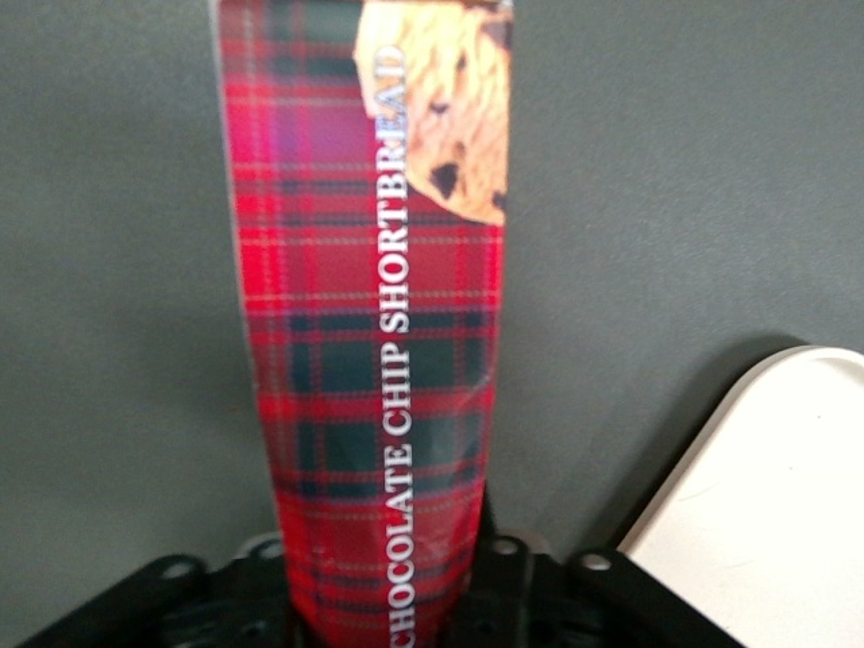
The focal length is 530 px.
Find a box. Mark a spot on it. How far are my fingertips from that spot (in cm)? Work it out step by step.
Where the fingertips would meet: pixel (397, 498), depth: about 16.3 cm
Box: pixel (371, 338), depth: about 7.4 cm
Ahead = object depth - fingertip depth = 7.4 - 16.3 = -8.9 cm
Right of the fingertips: about 0.3 cm
Down from the fingertips: about -5.1 cm
Total distance = sqrt(ahead^2 + right^2 + down^2) = sqrt((-8.9)^2 + 0.3^2 + (-5.1)^2) = 10.3 cm
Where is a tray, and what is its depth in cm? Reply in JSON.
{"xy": [770, 501], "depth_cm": 20.2}
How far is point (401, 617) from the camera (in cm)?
8.5
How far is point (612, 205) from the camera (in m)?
0.165
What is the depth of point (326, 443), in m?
0.077
